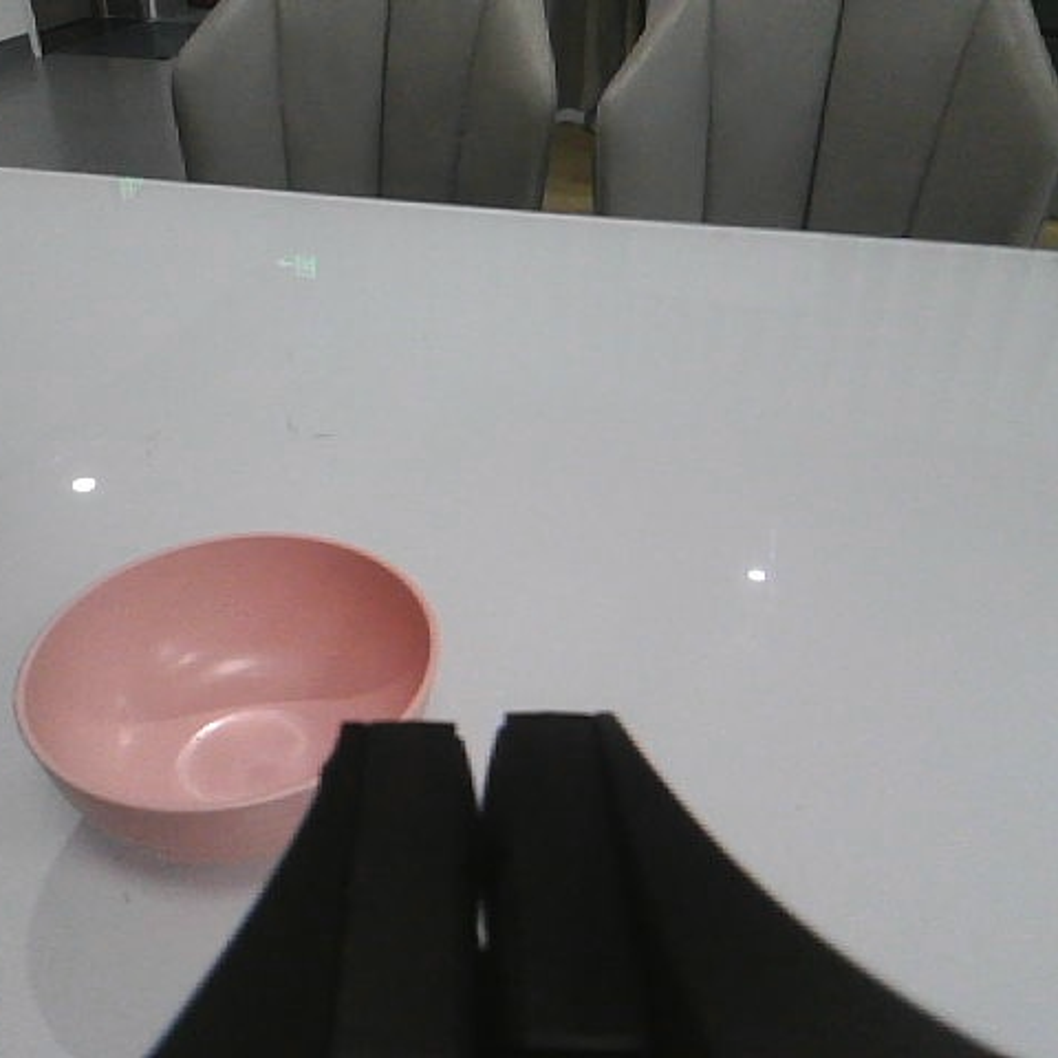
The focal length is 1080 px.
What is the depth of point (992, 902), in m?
0.34
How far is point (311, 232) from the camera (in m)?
0.87
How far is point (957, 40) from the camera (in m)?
1.13
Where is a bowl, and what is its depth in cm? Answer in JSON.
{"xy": [188, 693], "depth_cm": 40.0}
